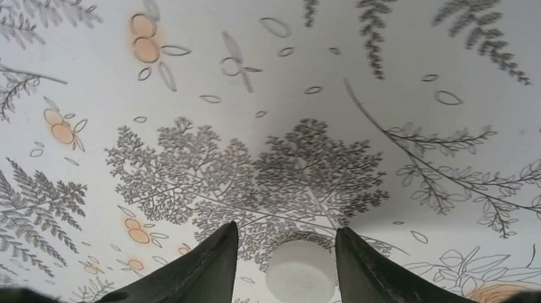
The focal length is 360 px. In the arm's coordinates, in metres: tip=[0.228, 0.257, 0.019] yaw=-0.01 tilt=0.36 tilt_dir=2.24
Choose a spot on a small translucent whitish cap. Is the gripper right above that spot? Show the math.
Small translucent whitish cap: at (301, 273)
Spot straight below the gripper: (290, 219)
Offset right in the picture ≈ 0.008 m
Offset up in the picture ≈ -0.019 m
Picture right, in the arm's axes = (cos(yaw), sin(yaw)) = (cos(-0.01), sin(-0.01)) = (1.000, -0.010)
Picture up, in the arm's axes = (-sin(yaw), cos(yaw)) = (0.010, 1.000)
Move = offset right × picture right + offset up × picture up = 0.008 × (1.000, -0.010) + (-0.019) × (0.010, 1.000) = (0.008, -0.019) m
Target = tip + move = (0.228, 0.257) + (0.008, -0.019) = (0.236, 0.238) m
Length of the move = √(0.008² + (-0.019)²) = 0.021 m
Lined up (within 0.02 m)? 0.021 ≥ 0.02, so no
